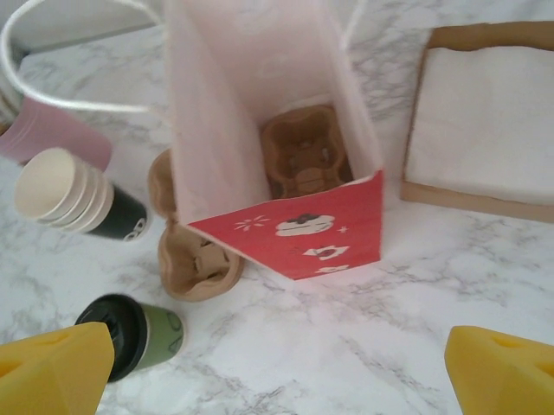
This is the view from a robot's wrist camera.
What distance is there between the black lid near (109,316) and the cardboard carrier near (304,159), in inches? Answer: 11.8 inches.
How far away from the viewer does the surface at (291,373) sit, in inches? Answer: 15.4 inches.
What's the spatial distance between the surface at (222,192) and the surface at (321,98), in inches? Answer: 9.4 inches.
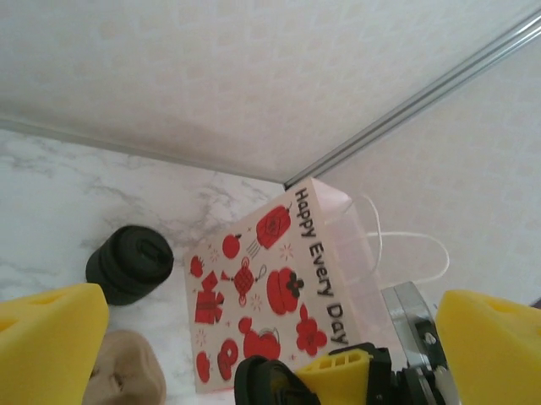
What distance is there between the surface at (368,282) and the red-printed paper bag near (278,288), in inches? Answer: 4.3 inches.
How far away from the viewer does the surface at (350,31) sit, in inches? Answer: 20.1 inches.
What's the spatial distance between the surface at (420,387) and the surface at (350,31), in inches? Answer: 19.2 inches.
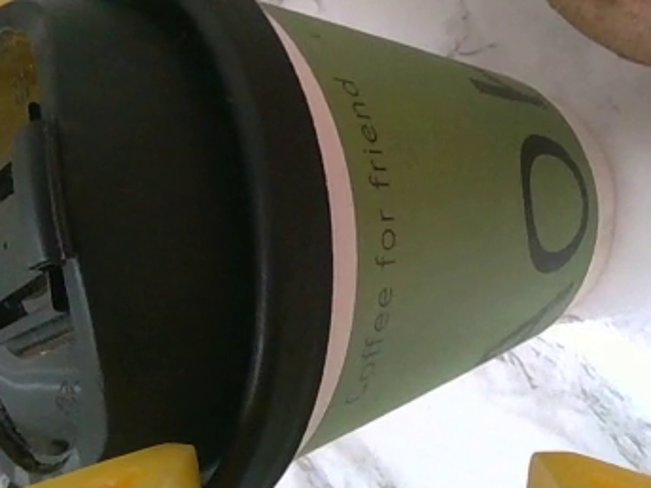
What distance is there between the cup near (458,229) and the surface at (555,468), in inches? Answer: 1.6 inches.
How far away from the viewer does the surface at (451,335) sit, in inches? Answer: 4.7 inches.
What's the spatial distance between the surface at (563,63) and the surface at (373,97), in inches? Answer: 3.4 inches.
